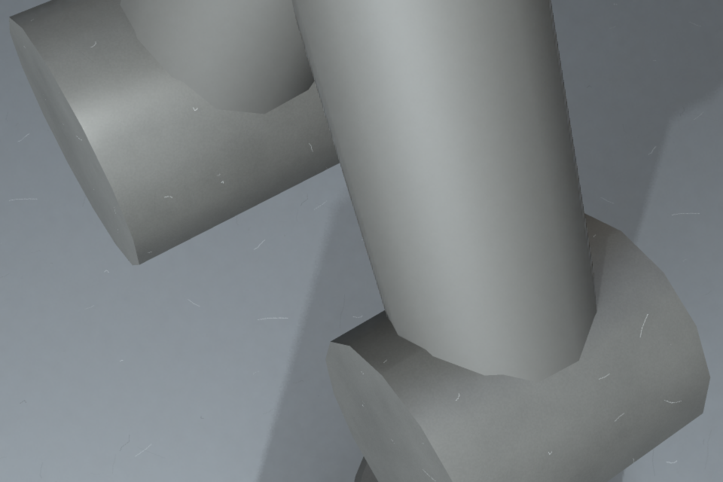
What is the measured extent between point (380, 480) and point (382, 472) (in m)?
0.012

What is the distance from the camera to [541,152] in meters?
0.305

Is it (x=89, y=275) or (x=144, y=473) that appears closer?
(x=144, y=473)

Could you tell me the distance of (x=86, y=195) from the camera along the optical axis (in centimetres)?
42.0

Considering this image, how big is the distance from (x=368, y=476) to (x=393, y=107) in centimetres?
29.5

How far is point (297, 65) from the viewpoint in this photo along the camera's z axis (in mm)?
335

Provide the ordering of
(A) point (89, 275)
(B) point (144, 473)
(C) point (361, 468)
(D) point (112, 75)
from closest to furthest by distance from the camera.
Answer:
(D) point (112, 75), (C) point (361, 468), (B) point (144, 473), (A) point (89, 275)

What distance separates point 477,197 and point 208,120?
0.105 metres

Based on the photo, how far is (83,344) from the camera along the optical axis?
2.034 feet

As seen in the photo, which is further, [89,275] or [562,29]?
[562,29]

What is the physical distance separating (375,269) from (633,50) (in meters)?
0.509

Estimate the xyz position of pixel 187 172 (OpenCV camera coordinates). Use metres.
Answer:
(-0.064, -0.025, 0.346)

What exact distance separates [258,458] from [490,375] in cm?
26.8

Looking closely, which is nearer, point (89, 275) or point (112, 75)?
point (112, 75)

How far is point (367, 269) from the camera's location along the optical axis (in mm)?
653

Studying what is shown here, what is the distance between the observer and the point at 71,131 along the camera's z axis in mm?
357

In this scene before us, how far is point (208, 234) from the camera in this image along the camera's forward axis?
672 millimetres

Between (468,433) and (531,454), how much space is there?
26 mm

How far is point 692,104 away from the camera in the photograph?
0.743 m

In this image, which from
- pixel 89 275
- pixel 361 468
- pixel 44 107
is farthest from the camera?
pixel 89 275

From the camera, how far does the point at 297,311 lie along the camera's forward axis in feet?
2.078

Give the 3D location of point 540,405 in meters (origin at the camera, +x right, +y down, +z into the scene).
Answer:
(0.066, 0.060, 0.343)

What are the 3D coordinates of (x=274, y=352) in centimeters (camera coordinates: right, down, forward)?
(-5.7, 7.3, 61.5)
